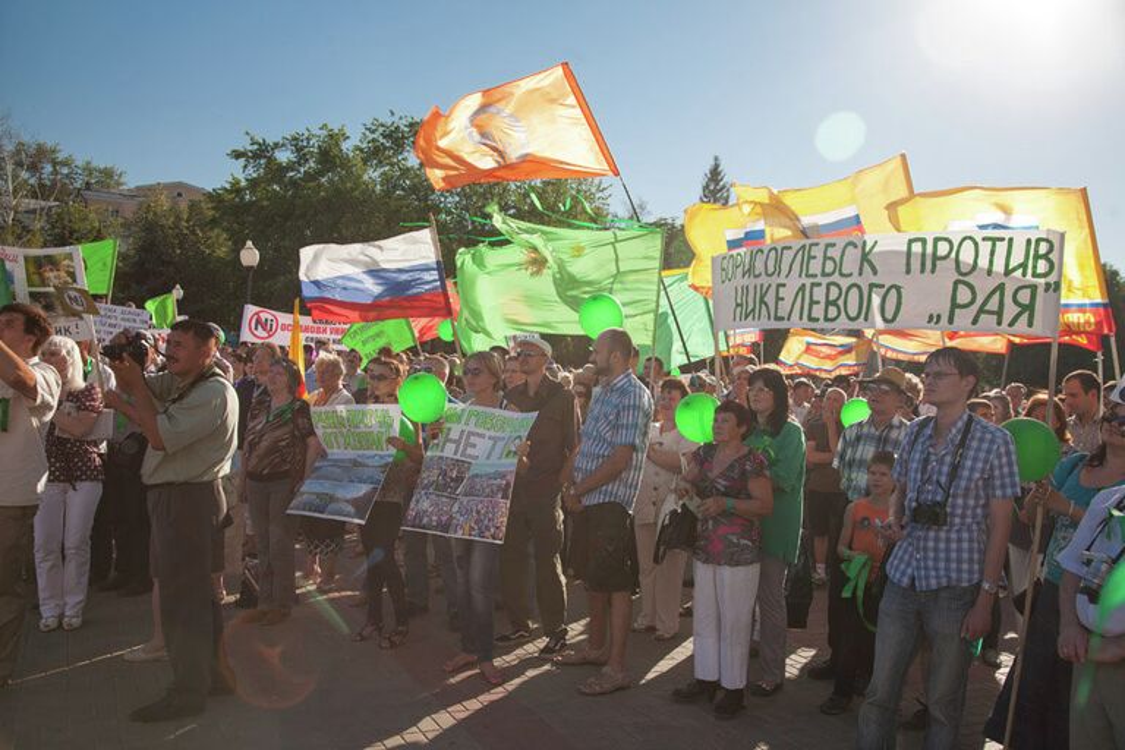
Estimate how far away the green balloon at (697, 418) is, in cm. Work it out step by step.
Endpoints: (697, 392), (697, 444)
Actual size ~ 33.7 cm
Size in pixels = 444 - 392 = 52 px
Focal length ~ 890 px
Distance = focal length * actual size / size in pixels = 890 * 33.7 / 52 = 576.8 cm
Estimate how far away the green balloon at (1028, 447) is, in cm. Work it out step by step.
Endpoints: (1017, 417), (1039, 482)
Actual size ~ 32.0 cm
Size in pixels = sqrt((1039 - 1017)**2 + (482 - 417)**2) = 69 px
Distance = focal length * actual size / size in pixels = 890 * 32.0 / 69 = 412.8 cm
